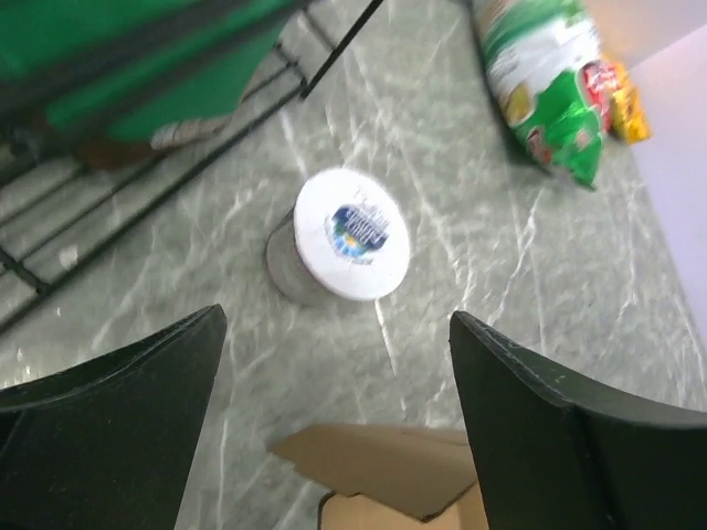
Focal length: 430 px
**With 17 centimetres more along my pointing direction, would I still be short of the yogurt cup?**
no

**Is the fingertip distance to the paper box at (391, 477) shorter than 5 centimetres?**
no

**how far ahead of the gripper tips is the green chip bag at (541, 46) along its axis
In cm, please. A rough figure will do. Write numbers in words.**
thirty-four centimetres

